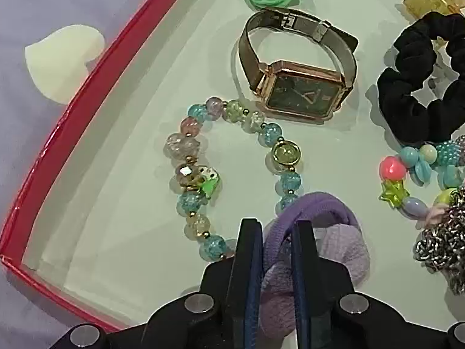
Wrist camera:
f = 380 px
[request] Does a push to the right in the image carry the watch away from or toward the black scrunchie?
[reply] toward
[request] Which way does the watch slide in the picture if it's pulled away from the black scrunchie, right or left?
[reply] left
